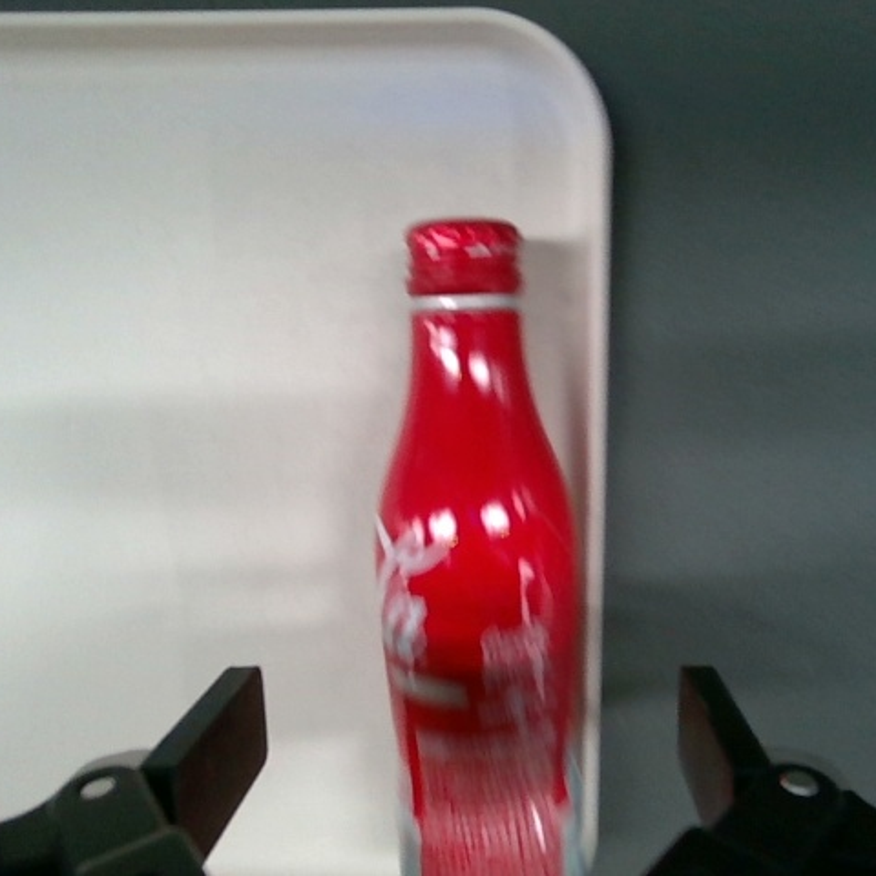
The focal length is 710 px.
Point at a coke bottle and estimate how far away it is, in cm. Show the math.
Pixel: (473, 584)
Edge pixels: (377, 554), (578, 543)
Span in the image = √((578 - 377)² + (554 - 543)²) = 201 px
True span ≈ 5.2 cm
Depth = focal length × true span / span in the image = 710 × 5.2 / 201 = 18.4 cm
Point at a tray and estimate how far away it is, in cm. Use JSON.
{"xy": [156, 365], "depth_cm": 21.0}
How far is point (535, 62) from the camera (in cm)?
19.4
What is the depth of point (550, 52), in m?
0.191
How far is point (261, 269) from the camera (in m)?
0.205
